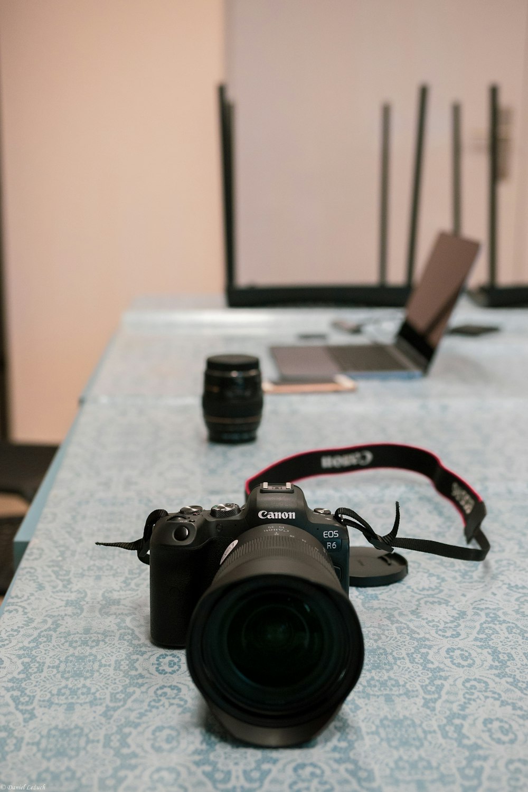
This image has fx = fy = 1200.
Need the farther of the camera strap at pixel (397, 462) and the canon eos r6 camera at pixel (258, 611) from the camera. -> The camera strap
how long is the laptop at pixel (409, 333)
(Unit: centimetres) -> 30.0 cm
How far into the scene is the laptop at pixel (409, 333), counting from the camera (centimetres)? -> 163.6 cm
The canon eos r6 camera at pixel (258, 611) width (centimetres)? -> 13.0 cm
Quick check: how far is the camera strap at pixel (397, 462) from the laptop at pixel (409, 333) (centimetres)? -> 52.4 cm
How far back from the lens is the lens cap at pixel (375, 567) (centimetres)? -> 95.1 cm
